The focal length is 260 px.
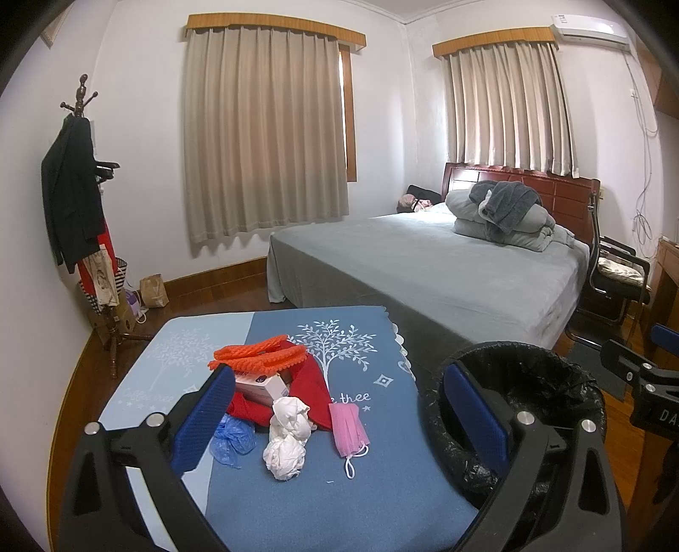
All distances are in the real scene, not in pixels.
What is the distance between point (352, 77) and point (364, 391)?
3.021m

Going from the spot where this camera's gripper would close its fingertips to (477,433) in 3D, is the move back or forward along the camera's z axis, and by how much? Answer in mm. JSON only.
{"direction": "back", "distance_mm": 57}

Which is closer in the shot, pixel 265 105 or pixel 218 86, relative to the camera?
pixel 218 86

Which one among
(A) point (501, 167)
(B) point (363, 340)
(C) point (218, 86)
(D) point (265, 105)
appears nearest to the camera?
(B) point (363, 340)

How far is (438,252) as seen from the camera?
1.224m

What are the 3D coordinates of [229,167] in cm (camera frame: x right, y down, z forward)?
(-90.4, -101.1, 183.5)

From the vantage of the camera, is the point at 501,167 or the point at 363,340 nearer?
the point at 363,340

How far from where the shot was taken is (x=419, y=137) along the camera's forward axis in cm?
279.0

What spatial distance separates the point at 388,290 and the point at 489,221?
0.979 metres

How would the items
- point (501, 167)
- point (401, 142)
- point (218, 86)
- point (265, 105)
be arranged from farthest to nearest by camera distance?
point (401, 142)
point (501, 167)
point (265, 105)
point (218, 86)

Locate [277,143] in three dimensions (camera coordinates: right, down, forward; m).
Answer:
(-0.535, -1.272, 1.965)

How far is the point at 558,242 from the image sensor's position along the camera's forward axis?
1389mm

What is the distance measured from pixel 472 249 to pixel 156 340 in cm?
147.2

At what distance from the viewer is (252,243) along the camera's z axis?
2239mm

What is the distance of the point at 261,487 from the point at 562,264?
5.247 ft

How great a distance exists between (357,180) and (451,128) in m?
1.264

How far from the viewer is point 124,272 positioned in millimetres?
1320

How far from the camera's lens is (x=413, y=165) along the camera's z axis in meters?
2.964

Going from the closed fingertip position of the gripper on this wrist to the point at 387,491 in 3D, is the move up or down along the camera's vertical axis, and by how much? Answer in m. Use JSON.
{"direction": "down", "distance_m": 0.201}

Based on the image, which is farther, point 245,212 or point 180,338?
point 245,212

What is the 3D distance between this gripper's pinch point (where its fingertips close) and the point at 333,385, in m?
0.309

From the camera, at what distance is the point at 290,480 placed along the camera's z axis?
0.252m

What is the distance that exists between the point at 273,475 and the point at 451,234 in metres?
1.765

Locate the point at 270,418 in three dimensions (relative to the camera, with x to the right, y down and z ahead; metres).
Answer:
(-0.092, 0.170, 0.307)

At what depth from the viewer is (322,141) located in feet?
7.090

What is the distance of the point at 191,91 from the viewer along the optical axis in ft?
4.583

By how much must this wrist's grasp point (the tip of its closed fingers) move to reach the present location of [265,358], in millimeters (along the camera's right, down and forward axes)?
(-99, 57, 204)
